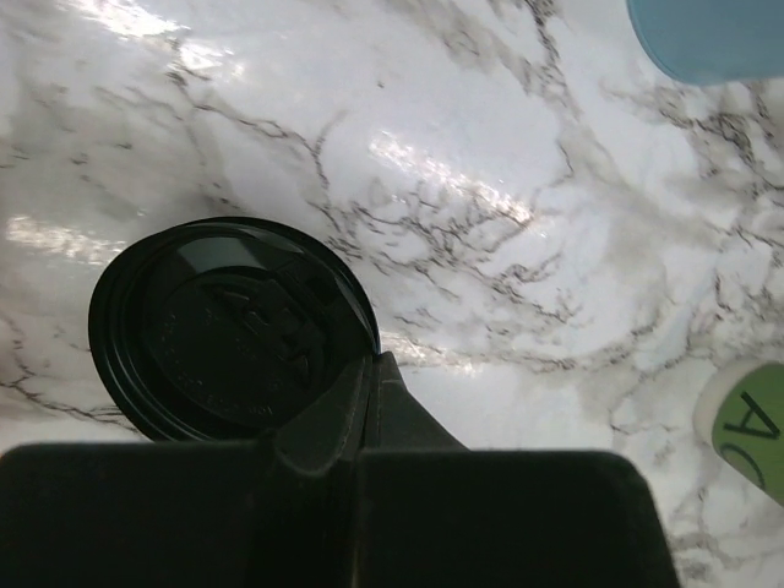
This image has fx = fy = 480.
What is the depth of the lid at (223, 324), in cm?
16.7
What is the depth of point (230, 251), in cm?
15.4
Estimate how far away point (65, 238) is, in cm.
15.3
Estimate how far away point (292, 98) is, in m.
0.162
